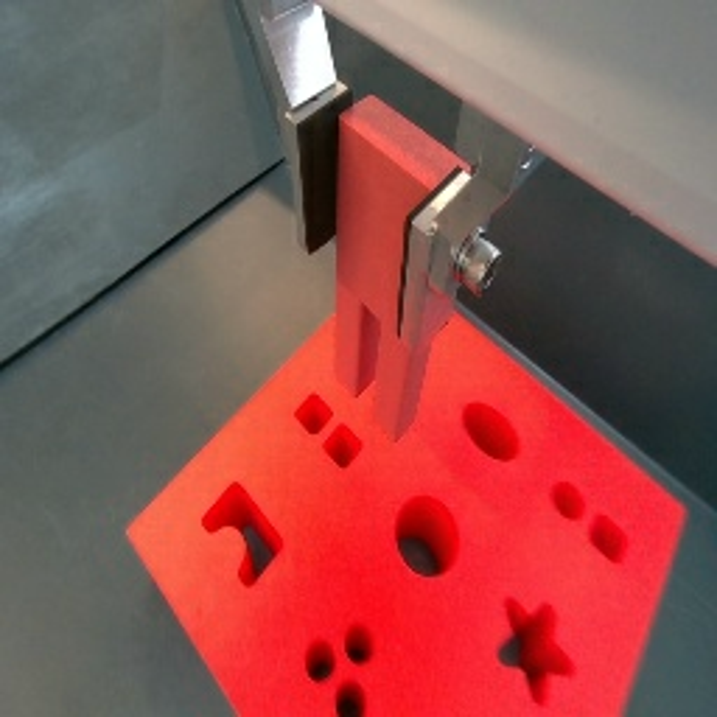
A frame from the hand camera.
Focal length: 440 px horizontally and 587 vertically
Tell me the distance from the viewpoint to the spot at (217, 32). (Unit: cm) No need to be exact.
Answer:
44 centimeters.
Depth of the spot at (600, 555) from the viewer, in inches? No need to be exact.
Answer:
10 inches.
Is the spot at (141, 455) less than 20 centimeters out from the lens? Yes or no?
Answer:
No.
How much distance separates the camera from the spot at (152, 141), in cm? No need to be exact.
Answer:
40 centimeters.
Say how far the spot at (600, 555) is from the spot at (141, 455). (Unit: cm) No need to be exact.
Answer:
30 centimeters.
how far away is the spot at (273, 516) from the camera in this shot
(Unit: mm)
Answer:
243 millimeters.
